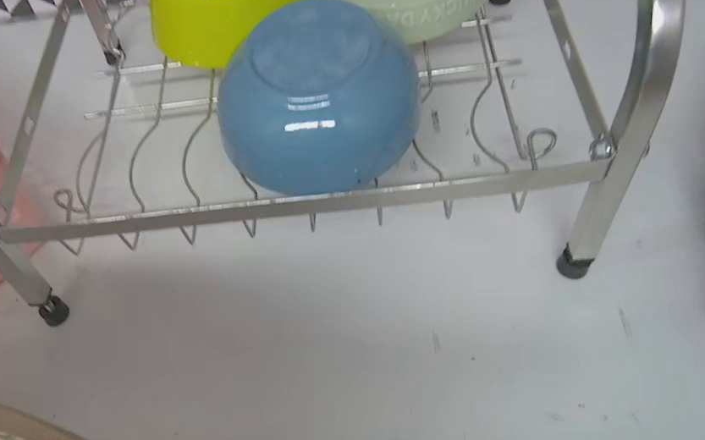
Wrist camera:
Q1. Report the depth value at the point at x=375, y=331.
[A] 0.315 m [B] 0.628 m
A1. A

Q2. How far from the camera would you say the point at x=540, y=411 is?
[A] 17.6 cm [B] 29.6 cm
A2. B

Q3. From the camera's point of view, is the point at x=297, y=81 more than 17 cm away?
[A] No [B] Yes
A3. B

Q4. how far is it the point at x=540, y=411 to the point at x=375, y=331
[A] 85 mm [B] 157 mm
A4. A

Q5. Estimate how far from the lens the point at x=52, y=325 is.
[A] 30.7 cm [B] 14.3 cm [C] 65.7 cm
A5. A

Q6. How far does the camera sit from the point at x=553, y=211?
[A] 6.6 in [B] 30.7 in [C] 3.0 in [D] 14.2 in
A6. D

